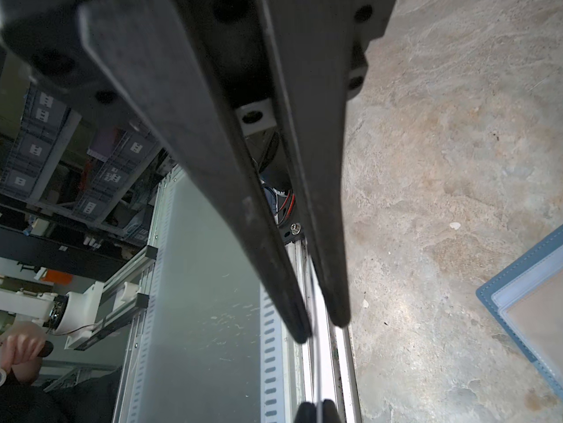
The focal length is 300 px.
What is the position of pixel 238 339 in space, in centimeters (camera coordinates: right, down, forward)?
(-6.0, 16.9, 41.0)

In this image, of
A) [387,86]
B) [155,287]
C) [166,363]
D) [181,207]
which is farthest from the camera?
[181,207]

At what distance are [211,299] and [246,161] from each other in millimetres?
471

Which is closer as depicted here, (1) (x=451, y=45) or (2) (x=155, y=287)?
(1) (x=451, y=45)

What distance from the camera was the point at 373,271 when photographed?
0.300 m

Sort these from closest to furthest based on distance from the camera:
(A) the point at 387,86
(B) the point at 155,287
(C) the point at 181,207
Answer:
(A) the point at 387,86 < (B) the point at 155,287 < (C) the point at 181,207

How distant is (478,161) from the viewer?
26.7 cm

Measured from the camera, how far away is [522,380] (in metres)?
0.181

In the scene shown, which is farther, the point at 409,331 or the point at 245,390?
the point at 245,390

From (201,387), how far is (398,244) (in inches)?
13.54

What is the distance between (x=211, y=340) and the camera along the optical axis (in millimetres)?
455

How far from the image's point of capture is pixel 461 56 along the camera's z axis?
32.8 cm

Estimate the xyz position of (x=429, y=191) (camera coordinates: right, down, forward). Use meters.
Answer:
(0.149, -0.018, 0.291)

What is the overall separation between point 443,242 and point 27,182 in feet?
9.699

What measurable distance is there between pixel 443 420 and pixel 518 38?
333 mm

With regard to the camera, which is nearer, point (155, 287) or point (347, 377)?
point (347, 377)

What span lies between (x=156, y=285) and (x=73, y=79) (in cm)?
66.5

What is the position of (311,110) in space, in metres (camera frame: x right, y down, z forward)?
(0.006, -0.019, 0.063)

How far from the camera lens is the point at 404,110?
1.174 ft

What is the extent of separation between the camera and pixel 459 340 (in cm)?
21.8

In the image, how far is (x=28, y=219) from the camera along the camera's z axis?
2724 mm

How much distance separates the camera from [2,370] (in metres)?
0.777

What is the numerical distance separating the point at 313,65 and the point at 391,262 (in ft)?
0.865
